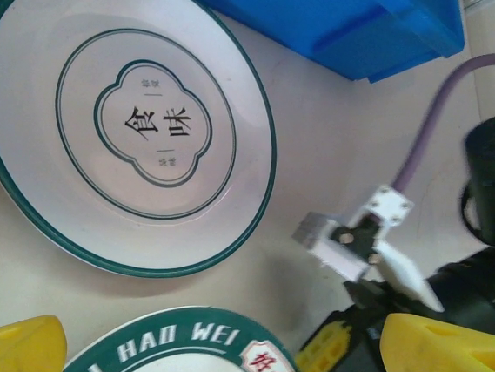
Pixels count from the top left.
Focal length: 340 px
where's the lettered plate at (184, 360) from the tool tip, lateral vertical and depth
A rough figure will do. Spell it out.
Left by twenty millimetres, then down by ninety-two millimetres, then forward by sixty-eight millimetres
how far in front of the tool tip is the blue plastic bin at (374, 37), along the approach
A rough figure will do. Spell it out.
Two hundred forty-three millimetres
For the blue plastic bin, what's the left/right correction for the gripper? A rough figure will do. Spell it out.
Right by one hundred twenty-six millimetres
